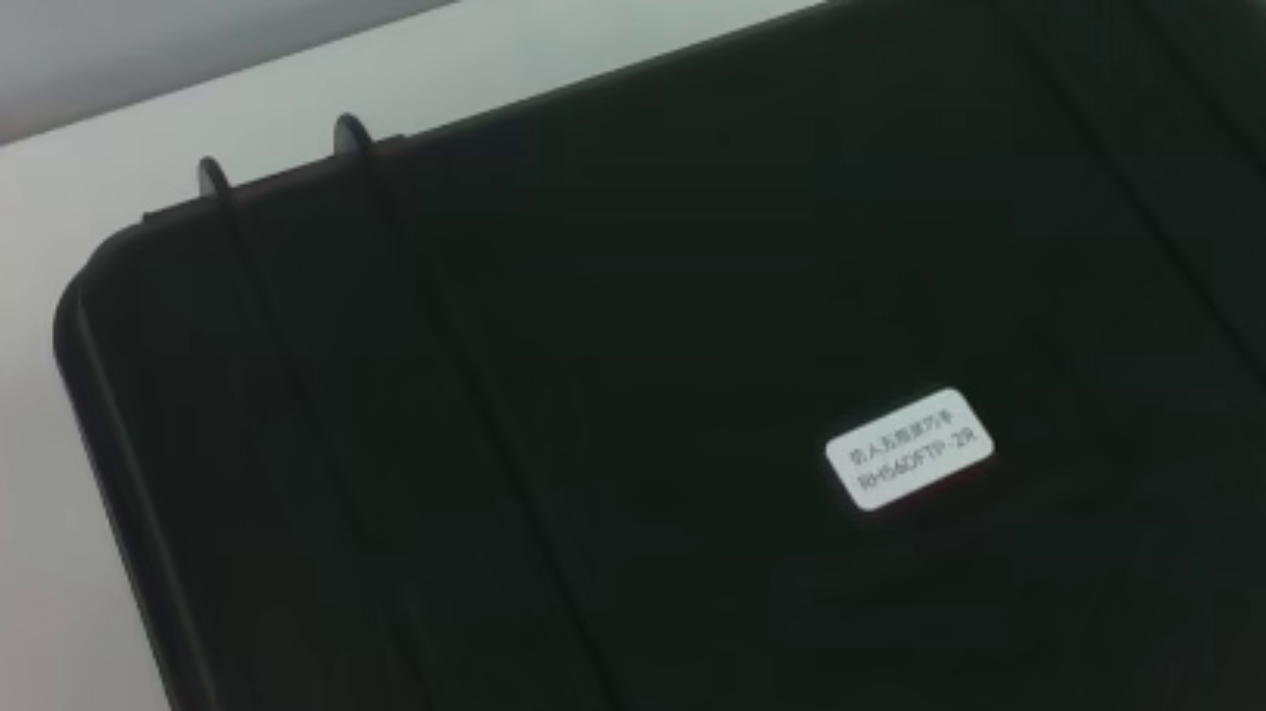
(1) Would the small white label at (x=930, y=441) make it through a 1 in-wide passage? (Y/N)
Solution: Y
